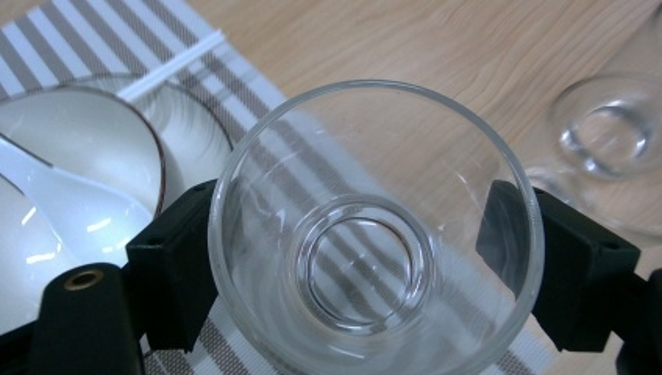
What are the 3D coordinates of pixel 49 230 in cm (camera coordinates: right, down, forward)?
(-15.0, 2.3, 17.9)

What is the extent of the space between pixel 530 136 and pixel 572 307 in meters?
0.186

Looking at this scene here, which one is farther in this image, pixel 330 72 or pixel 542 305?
pixel 330 72

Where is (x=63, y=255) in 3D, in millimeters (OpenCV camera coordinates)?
(-141, 36, 177)

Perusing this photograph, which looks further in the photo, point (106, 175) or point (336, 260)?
point (106, 175)

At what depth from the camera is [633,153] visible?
0.219m

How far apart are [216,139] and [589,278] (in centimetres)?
19.4

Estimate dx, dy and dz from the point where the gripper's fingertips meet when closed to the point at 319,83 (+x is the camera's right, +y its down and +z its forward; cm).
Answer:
(-1.8, -8.4, 13.6)

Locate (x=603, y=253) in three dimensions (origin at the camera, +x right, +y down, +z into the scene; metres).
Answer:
(0.052, 0.013, 0.064)

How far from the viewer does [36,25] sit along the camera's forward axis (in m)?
0.283

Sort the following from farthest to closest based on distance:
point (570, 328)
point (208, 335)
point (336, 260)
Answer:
1. point (208, 335)
2. point (336, 260)
3. point (570, 328)

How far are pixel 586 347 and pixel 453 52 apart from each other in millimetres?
231

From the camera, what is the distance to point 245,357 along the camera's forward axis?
0.187m

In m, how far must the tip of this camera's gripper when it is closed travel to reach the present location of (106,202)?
0.144

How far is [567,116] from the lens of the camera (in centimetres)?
23.0

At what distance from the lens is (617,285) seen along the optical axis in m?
0.066

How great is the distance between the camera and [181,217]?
2.93 inches

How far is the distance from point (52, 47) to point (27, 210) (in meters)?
0.168

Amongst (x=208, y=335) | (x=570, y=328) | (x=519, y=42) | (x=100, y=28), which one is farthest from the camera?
(x=100, y=28)

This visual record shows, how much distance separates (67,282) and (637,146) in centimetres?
29.9

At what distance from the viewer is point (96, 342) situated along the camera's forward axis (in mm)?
49

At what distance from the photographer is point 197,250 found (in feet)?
0.250

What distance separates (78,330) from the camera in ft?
0.167

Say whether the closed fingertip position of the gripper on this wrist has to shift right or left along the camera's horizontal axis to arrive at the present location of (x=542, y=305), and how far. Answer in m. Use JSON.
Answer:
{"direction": "right", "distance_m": 0.040}

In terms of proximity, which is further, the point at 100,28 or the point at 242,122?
the point at 100,28

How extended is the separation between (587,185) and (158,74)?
0.279m

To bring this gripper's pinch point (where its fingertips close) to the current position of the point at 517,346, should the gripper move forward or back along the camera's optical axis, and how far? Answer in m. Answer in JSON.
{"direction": "forward", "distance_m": 0.071}
